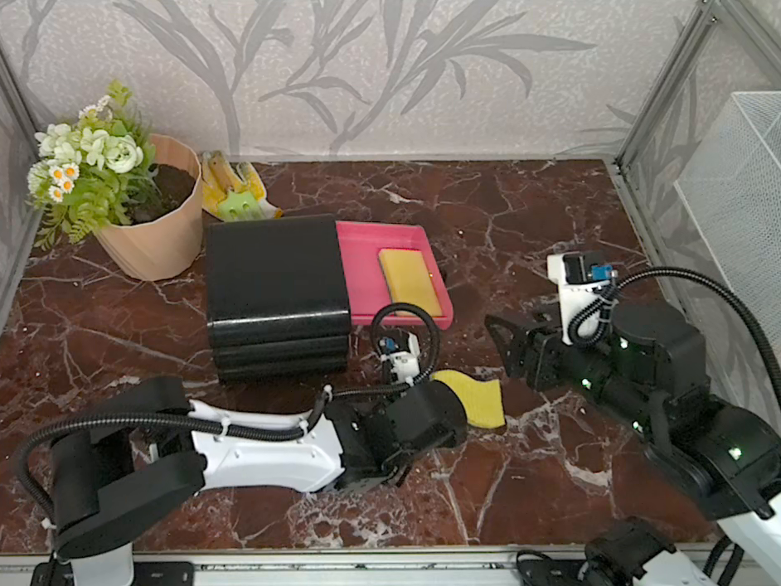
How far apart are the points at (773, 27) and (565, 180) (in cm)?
41.3
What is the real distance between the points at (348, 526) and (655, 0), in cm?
94.9
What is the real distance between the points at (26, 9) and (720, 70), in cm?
115.3
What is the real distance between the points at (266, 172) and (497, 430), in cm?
62.7
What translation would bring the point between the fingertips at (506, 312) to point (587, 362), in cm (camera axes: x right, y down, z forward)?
4.1, 3.0, -12.1
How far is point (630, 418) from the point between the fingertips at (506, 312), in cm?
18.9
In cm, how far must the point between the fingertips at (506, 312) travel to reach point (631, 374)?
19.5
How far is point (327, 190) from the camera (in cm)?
118.8
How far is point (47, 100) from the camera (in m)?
1.158
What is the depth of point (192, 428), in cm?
47.7
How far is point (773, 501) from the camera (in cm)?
46.2
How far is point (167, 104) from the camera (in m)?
1.167
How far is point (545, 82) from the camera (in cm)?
114.2
